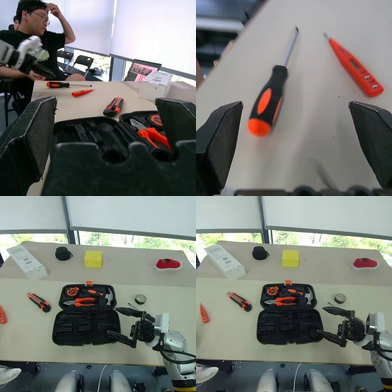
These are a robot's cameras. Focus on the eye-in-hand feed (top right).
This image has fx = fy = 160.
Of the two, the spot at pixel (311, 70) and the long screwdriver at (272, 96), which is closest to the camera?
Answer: long screwdriver at (272, 96)
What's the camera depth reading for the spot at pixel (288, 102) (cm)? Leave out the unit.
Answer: 17.8
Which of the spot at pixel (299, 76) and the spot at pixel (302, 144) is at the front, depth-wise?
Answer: spot at pixel (302, 144)
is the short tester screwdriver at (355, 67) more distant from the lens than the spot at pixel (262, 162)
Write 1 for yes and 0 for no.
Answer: 1
